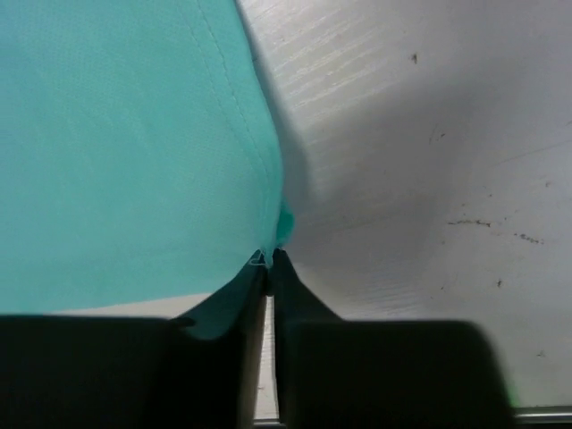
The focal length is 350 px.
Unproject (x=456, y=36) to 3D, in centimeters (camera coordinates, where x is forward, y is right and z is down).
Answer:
(9.7, 4.8, -5.1)

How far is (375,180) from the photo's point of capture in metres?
0.13

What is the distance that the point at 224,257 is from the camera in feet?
0.54

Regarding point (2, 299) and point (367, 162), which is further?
point (2, 299)

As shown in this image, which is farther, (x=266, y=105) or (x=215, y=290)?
(x=215, y=290)

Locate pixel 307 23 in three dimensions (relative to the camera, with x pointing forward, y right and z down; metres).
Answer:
(0.102, 0.006, -0.058)

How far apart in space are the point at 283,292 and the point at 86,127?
10.3 centimetres

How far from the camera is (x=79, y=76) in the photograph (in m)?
0.12

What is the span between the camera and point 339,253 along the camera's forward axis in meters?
0.15

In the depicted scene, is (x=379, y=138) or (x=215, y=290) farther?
(x=215, y=290)

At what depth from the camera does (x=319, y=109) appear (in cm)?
11.7

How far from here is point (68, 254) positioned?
185 mm

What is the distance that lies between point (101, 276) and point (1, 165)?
0.236ft

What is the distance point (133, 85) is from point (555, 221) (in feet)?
0.52

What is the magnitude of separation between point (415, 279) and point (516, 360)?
2.98 inches

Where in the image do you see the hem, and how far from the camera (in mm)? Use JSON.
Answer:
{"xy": [255, 152], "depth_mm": 129}

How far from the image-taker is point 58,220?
0.17 metres

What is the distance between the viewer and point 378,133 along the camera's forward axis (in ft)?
0.39
